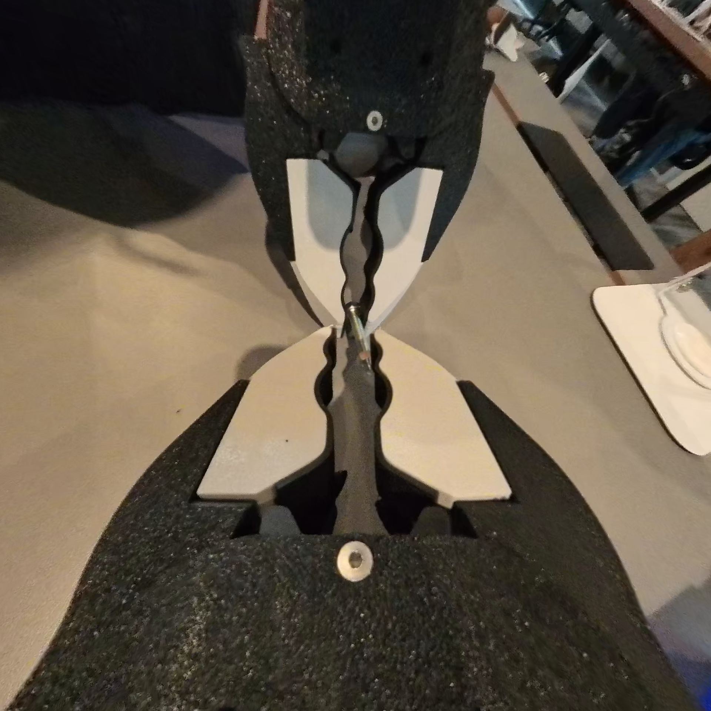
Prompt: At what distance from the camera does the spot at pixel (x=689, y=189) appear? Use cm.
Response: 135.0

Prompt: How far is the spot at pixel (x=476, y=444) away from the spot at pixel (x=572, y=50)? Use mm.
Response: 2670

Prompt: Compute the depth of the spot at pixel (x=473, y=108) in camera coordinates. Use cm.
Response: 11.4

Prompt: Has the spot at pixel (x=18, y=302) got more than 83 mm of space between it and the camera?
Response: Yes

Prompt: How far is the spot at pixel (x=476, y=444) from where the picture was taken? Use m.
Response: 0.073

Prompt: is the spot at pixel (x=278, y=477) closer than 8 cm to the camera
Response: Yes

